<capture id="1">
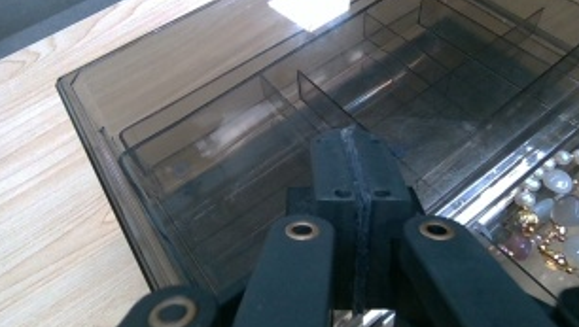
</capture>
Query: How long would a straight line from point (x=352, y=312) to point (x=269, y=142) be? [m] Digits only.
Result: 0.147
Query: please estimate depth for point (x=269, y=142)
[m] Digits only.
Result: 0.225
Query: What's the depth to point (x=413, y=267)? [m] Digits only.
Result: 0.068
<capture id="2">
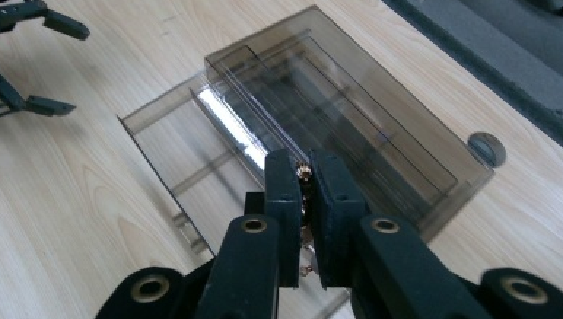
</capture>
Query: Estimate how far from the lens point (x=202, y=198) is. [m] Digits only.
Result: 0.329
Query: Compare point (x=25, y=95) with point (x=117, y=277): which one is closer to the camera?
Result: point (x=117, y=277)
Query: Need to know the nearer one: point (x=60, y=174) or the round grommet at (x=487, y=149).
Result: point (x=60, y=174)
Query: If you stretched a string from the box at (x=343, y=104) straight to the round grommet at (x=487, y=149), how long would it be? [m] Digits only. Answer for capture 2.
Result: 0.195
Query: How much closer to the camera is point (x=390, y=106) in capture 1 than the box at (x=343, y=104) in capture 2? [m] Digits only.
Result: 0.122
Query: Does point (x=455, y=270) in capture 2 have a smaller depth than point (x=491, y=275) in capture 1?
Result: no
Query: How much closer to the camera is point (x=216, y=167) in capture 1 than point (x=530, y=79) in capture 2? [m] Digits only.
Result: 1.023
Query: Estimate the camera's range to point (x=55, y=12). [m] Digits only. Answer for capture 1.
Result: 1.291
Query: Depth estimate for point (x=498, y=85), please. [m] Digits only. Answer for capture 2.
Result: 1.251
